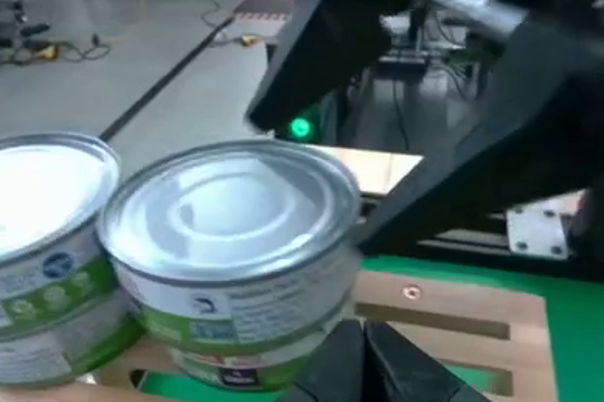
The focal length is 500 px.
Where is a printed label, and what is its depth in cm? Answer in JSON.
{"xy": [0, 301], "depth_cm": 15.8}
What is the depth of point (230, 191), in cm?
17.4
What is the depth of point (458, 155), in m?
0.129
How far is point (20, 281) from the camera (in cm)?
15.7
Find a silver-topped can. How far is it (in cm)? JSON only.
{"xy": [229, 222], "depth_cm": 16.3}
